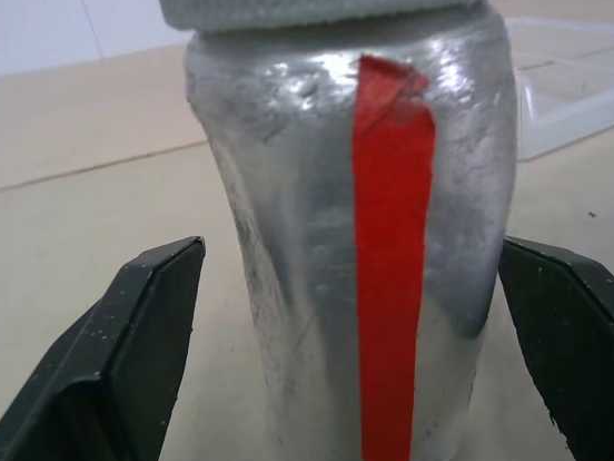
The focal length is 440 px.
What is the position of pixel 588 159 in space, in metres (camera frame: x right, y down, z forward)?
(0.138, -0.035, 0.212)

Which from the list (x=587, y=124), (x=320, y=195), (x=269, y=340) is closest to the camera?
(x=320, y=195)

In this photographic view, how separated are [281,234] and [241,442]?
2.83 inches

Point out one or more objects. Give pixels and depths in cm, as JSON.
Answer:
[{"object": "jar", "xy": [352, 261], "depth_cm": 6.0}]

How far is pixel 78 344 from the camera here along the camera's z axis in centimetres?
6.1

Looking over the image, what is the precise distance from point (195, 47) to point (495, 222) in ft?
0.165

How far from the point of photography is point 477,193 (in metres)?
0.060

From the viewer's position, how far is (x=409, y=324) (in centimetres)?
6.6

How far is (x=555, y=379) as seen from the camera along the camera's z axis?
77mm

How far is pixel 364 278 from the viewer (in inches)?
2.39

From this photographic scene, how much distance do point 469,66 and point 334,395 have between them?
0.054 m

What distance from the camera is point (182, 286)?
86 millimetres

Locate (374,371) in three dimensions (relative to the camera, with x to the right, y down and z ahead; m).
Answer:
(0.011, 0.022, 0.069)

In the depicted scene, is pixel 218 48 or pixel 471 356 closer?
pixel 218 48

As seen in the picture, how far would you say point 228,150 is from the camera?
62 millimetres

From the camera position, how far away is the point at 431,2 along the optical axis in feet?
0.165

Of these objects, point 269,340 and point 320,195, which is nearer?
point 320,195

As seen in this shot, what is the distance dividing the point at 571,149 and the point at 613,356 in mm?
189
